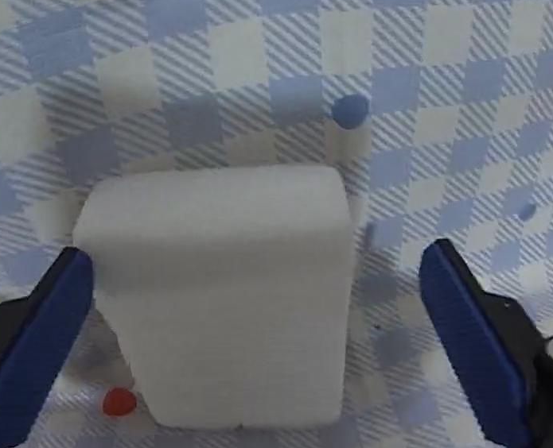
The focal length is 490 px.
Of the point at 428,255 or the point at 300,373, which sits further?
the point at 300,373

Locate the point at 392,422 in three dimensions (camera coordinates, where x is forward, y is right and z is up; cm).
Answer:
(17.0, 4.3, -7.6)

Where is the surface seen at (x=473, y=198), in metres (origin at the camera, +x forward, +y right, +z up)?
(0.178, 0.075, 0.007)

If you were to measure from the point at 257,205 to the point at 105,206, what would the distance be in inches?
1.52

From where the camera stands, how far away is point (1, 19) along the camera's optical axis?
86mm

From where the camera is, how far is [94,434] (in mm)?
171

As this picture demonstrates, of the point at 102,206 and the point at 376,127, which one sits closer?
the point at 102,206

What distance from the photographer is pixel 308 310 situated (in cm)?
12.9

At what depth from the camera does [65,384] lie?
184mm

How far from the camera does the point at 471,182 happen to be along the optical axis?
171 mm

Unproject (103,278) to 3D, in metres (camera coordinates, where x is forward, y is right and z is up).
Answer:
(0.120, -0.044, -0.015)

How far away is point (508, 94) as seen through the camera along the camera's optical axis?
0.479ft

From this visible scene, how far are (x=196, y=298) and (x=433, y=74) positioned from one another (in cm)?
9.2

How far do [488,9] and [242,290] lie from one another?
105mm

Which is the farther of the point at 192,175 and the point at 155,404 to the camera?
the point at 155,404

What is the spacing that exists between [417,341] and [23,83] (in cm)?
16.9

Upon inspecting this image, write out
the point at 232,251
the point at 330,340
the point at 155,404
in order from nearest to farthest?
the point at 232,251 → the point at 330,340 → the point at 155,404

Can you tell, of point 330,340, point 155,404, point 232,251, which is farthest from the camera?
point 155,404

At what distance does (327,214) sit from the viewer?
0.379 feet

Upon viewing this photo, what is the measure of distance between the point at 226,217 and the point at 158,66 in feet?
0.132

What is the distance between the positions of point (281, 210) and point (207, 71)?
0.132ft

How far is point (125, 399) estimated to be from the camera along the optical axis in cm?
18.6

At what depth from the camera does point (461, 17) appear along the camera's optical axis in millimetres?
123
